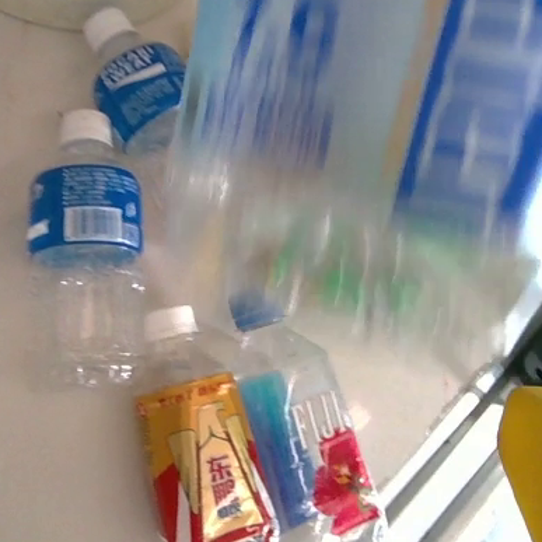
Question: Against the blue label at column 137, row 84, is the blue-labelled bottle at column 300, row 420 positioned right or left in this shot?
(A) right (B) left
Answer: A

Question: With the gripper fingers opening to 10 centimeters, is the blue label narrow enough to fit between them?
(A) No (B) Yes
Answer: B

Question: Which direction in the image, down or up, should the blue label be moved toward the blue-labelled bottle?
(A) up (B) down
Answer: B

